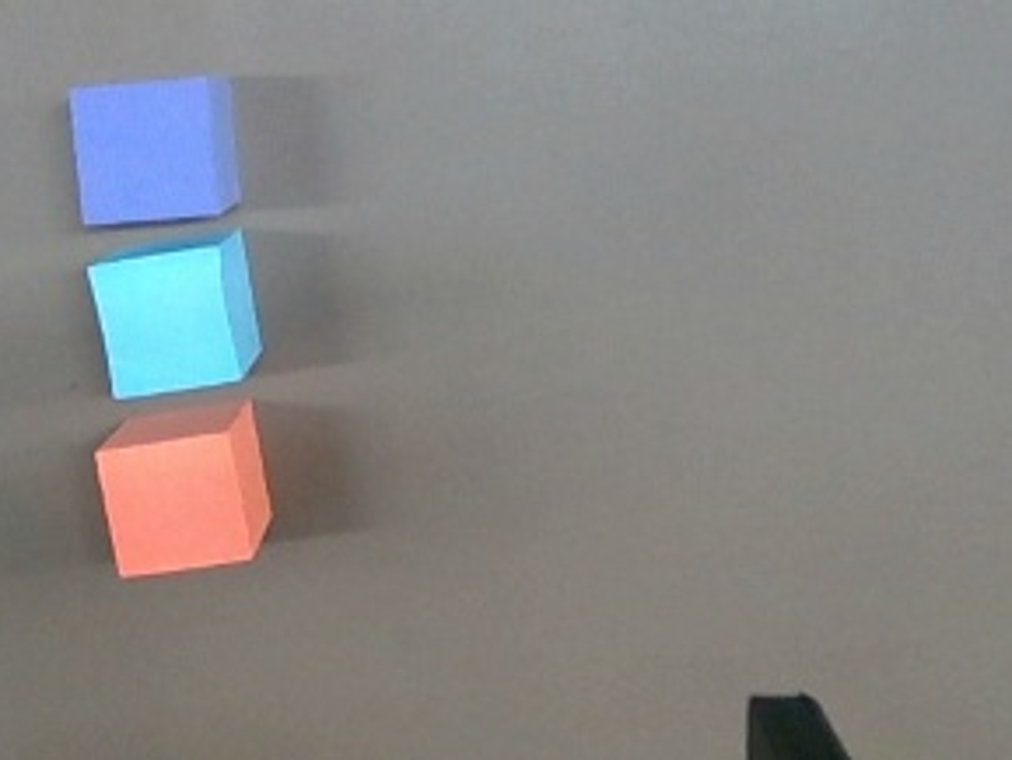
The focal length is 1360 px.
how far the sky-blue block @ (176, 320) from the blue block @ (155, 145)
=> 7.7 cm
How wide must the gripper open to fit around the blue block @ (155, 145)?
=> 6.8 cm
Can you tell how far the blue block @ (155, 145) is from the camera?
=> 58.7 cm
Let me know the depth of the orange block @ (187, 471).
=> 60.5 cm
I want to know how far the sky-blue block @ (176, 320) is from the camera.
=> 59.6 cm
